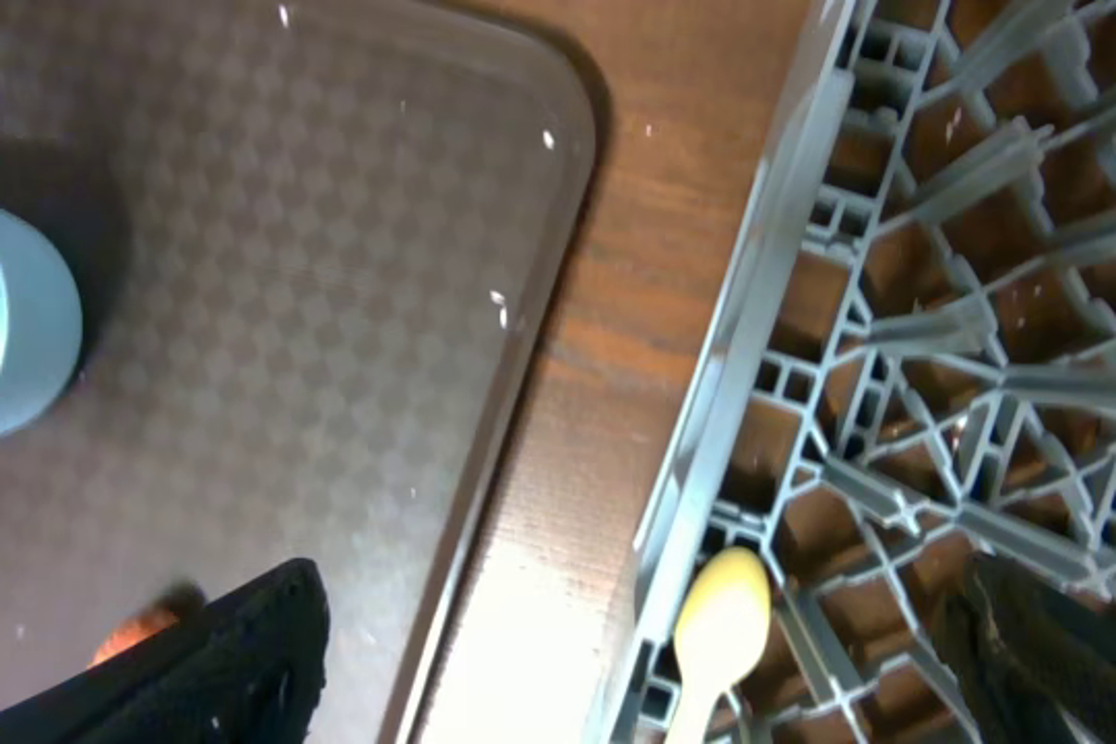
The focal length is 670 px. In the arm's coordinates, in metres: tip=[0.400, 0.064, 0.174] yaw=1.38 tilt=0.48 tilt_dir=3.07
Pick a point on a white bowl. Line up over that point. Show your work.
White bowl: at (23, 288)
Going straight down, the gripper lands at: (655, 477)
Gap right in the picture ≈ -0.241 m
Gap up in the picture ≈ 0.073 m
Picture right, in the arm's axes = (cos(yaw), sin(yaw)) = (cos(1.38), sin(1.38)) = (0.190, 0.982)
Picture up, in the arm's axes = (-sin(yaw), cos(yaw)) = (-0.982, 0.190)
Move = gap right * picture right + gap up * picture up = -0.241 * (0.190, 0.982) + 0.073 * (-0.982, 0.190) = (-0.117, -0.223) m
New position = tip + move = (0.400, 0.064) + (-0.117, -0.223) = (0.283, -0.159) m
Length of the move = sqrt((-0.117)^2 + (-0.223)^2) = 0.252 m
Lined up before the move (within 0.02 m)? 0.252 >= 0.02, so no
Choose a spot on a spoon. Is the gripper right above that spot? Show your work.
Spoon: at (722, 629)
Going straight down, the gripper lands at: (655, 477)
Gap right in the picture ≈ 0.024 m
Gap up in the picture ≈ -0.052 m
Picture right, in the arm's axes = (cos(yaw), sin(yaw)) = (cos(1.38), sin(1.38)) = (0.190, 0.982)
Picture up, in the arm's axes = (-sin(yaw), cos(yaw)) = (-0.982, 0.190)
Move = gap right * picture right + gap up * picture up = 0.024 * (0.190, 0.982) + (-0.052) * (-0.982, 0.190) = (0.056, 0.014) m
New position = tip + move = (0.400, 0.064) + (0.056, 0.014) = (0.456, 0.078) m
Length of the move = sqrt(0.056^2 + 0.014^2) = 0.058 m
Lined up (within 0.02 m)? 0.058 >= 0.02, so no
